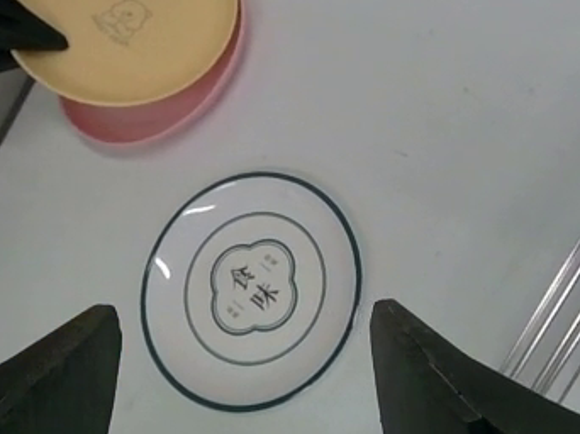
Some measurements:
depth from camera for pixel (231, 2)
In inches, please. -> 22.6 in from the camera.
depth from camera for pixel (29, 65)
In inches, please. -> 21.3 in from the camera.
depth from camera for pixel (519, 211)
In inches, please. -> 17.6 in from the camera.
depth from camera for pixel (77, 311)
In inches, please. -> 22.3 in from the camera.
